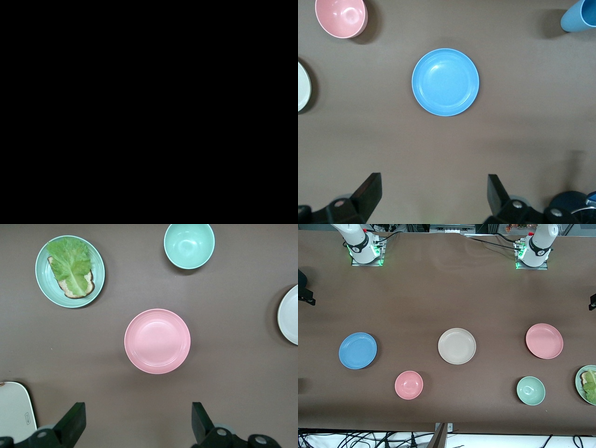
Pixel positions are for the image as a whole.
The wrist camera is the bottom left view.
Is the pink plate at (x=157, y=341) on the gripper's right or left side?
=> right
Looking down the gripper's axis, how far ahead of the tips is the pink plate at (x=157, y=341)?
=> 15.8 inches
